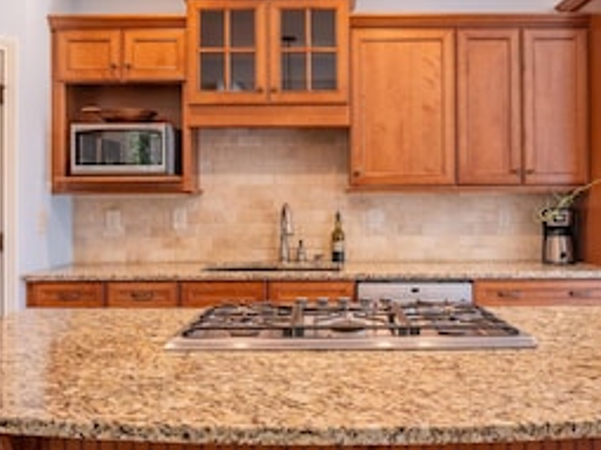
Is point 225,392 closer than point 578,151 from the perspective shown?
Yes

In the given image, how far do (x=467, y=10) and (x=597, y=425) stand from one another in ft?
11.3

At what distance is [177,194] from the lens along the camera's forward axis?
13.1 ft

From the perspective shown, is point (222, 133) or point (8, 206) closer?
point (8, 206)

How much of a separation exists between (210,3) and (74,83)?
90 cm

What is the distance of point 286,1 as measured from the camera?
12.1 feet

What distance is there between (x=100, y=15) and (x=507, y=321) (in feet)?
10.0

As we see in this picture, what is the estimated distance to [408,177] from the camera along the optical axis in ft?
12.3

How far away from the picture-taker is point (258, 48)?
3.72 m

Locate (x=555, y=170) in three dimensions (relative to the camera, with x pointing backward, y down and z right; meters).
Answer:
(-3.71, -0.31, 1.41)

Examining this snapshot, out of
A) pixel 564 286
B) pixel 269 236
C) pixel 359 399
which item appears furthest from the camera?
pixel 269 236

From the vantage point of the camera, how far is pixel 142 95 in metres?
4.00

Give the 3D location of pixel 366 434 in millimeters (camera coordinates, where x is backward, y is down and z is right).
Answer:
(-1001, 302, 98)

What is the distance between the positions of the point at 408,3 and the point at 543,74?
36.3 inches

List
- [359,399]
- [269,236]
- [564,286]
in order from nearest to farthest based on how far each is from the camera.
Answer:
[359,399], [564,286], [269,236]

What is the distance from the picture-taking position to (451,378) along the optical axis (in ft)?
4.16

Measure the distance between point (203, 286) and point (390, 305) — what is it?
1664mm

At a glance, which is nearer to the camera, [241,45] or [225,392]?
[225,392]

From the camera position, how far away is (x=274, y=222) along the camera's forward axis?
412 cm

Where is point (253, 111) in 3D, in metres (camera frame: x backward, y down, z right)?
(-3.74, -0.63, -0.25)

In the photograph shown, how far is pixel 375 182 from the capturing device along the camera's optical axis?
377 centimetres

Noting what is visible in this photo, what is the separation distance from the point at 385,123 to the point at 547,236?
1.13 metres

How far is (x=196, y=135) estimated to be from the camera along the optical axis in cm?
410
